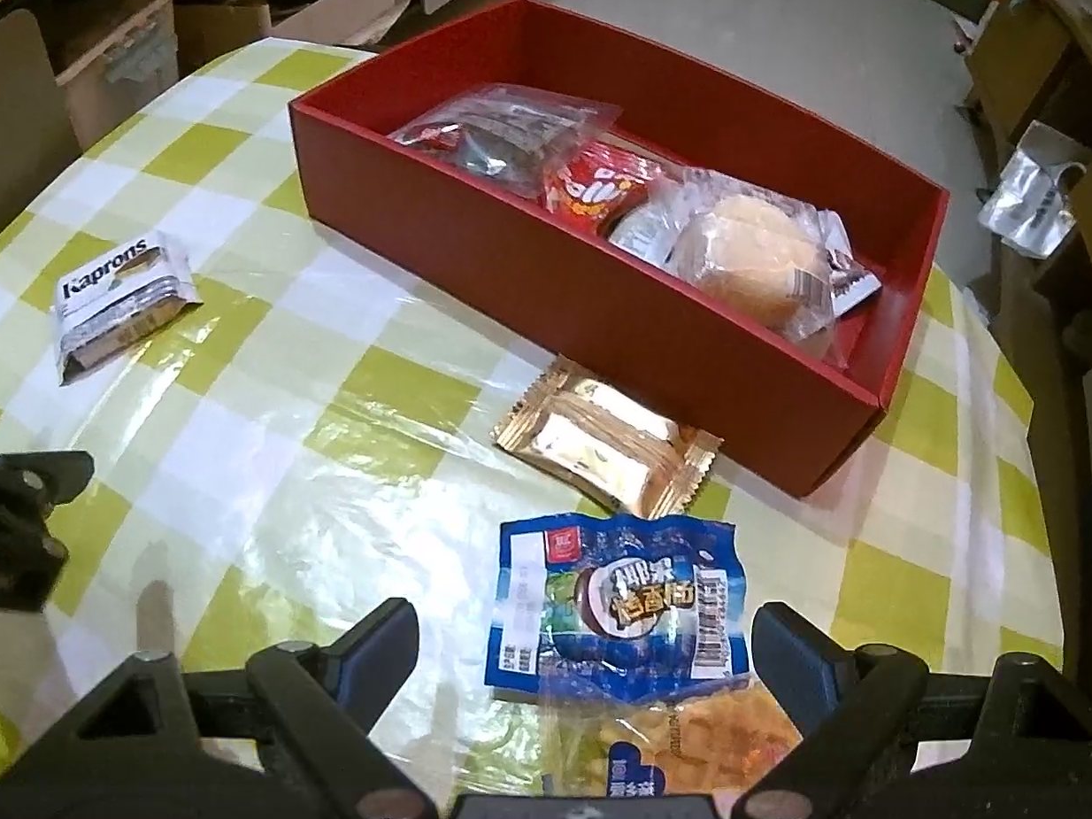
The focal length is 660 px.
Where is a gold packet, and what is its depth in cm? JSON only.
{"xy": [634, 460], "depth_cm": 24.8}
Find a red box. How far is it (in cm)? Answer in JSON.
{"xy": [787, 413], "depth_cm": 22.8}
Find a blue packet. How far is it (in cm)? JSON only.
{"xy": [624, 608], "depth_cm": 21.3}
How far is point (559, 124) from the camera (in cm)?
31.0
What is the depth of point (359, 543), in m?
0.23
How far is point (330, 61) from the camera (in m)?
0.38
